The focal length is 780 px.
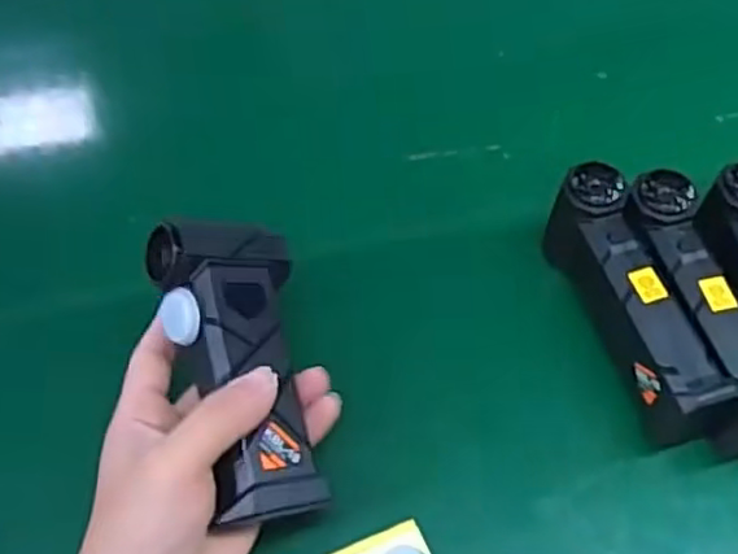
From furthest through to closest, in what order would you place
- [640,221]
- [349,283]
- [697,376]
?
[349,283] > [640,221] > [697,376]

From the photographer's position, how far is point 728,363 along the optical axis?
398 millimetres

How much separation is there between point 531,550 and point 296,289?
0.218 metres

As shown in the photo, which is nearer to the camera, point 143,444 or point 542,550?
point 143,444

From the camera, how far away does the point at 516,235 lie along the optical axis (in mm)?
581

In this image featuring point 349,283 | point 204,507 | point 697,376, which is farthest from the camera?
point 349,283

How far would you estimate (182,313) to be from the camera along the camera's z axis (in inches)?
15.06

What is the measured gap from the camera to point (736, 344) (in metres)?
0.403

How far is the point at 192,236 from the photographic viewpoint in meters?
0.394

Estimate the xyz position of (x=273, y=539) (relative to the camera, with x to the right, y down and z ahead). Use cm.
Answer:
(-5.0, 13.6, 40.6)

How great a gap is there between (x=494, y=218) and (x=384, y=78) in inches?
5.22

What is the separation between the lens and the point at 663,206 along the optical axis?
0.438 meters

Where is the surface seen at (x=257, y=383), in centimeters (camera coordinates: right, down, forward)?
(-5.2, 4.9, 36.3)

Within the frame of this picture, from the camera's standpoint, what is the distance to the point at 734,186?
1.445 ft

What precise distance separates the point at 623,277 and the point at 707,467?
114 mm

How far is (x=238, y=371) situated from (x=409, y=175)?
0.813 feet

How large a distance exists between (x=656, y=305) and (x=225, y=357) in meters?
0.228

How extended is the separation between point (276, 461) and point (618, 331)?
0.658 feet

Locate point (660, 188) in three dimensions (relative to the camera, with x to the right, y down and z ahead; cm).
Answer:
(16.5, -5.0, 44.2)

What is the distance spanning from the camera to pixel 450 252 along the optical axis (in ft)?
1.880

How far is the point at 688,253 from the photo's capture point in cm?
42.8

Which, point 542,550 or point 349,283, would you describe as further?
point 349,283

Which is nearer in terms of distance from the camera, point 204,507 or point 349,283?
point 204,507
